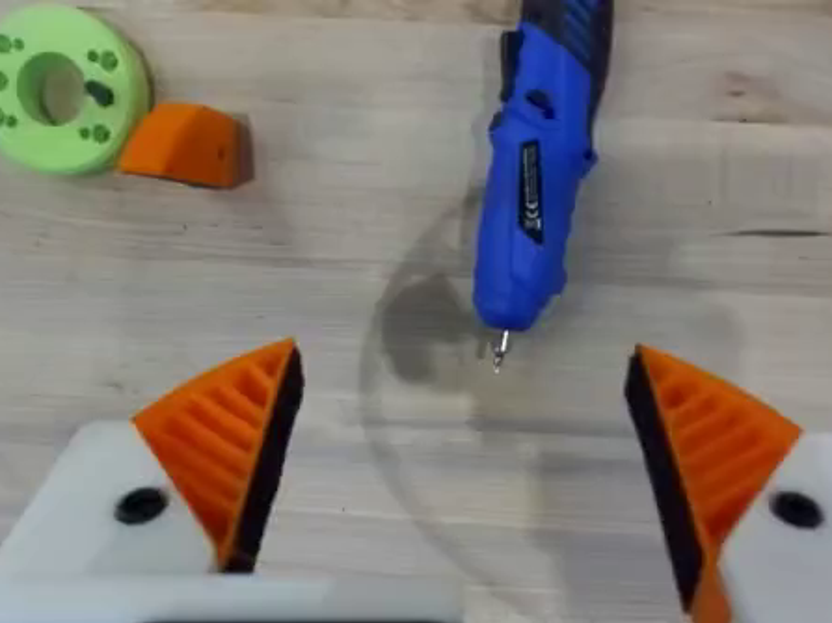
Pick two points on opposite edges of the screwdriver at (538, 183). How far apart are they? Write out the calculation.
True size ~ 4.6 cm
Edge pixels: (488, 177), (578, 188)
Size in pixels = sqrt((578 - 488)**2 + (188 - 177)**2) = 91 px
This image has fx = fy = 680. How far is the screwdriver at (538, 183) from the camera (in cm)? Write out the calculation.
Distance from the camera = focal length * true size / size in pixels = 680 * 4.6 / 91 = 34.4 cm
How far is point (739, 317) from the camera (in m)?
0.381
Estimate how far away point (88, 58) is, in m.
0.359
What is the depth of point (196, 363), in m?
0.397
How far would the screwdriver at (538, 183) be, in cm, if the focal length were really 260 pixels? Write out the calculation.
Distance from the camera = focal length * true size / size in pixels = 260 * 4.6 / 91 = 13.1 cm
